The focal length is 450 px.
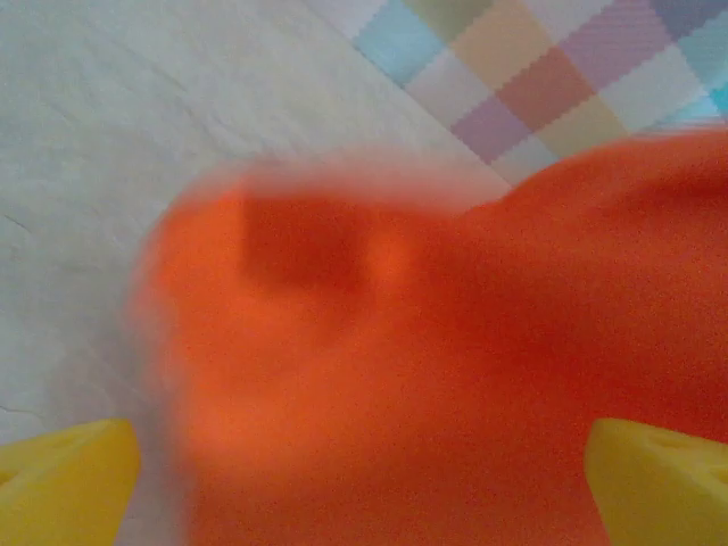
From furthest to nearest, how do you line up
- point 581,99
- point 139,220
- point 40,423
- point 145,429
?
1. point 581,99
2. point 139,220
3. point 145,429
4. point 40,423

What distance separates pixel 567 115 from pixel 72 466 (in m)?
0.644

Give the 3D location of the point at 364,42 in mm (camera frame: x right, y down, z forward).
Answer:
(9, -281, 538)

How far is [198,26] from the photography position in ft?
1.295

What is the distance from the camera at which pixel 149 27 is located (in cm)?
36.0

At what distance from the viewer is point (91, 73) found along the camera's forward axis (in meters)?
0.314

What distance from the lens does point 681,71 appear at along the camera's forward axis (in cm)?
51.1

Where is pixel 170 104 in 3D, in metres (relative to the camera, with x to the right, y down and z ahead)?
(-0.147, -0.133, 0.347)

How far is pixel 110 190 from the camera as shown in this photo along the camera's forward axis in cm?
29.4

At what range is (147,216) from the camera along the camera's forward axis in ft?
0.996

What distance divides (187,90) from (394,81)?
0.299 meters

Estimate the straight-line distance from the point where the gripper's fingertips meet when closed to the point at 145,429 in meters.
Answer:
0.213

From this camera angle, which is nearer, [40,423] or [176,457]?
[40,423]

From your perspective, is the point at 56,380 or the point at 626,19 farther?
the point at 626,19

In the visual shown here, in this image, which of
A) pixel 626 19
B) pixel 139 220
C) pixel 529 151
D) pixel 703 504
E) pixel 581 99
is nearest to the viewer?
pixel 703 504

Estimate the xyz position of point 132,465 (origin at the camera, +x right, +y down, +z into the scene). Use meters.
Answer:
(-0.046, 0.039, 0.091)

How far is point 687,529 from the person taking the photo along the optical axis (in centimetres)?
6.6

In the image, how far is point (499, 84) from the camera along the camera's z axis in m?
0.557

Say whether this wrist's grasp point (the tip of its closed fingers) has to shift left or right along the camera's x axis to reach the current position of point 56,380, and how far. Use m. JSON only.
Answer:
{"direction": "left", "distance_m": 0.164}

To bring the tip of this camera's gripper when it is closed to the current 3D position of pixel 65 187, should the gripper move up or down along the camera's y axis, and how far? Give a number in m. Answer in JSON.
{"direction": "up", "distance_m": 0.090}

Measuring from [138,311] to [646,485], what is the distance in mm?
276

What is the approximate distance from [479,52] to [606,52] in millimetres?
143

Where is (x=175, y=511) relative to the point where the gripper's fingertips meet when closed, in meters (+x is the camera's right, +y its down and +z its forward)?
(-0.104, 0.100, 0.160)

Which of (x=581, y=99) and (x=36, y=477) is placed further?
(x=581, y=99)

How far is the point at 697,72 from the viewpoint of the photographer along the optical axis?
510 millimetres

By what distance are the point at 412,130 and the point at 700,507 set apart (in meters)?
0.542

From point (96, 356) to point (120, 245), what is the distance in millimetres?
73
